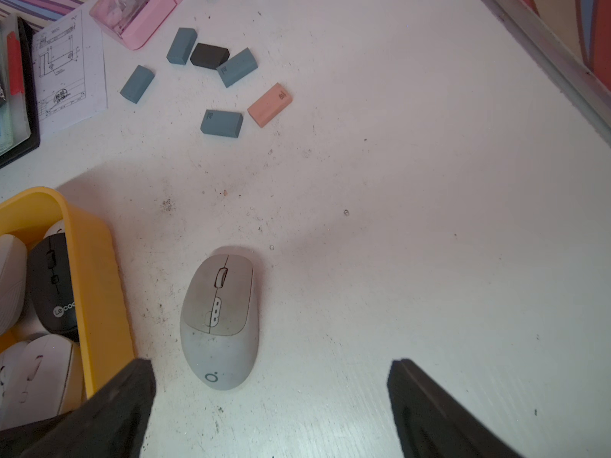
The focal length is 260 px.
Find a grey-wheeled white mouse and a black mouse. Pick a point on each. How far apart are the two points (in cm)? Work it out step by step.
Grey-wheeled white mouse: at (218, 326), depth ≈ 20.8 cm
Black mouse: at (47, 263), depth ≈ 24.4 cm
Difference in the image plane ≈ 17.6 cm
Depth difference = 24.4 - 20.8 = 3.6 cm
Distance = √(difference in the image plane² + depth difference²) = √(17.6² + 3.6²) = 18.0 cm
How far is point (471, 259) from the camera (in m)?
0.217
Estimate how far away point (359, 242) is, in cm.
23.8
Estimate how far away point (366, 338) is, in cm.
21.9
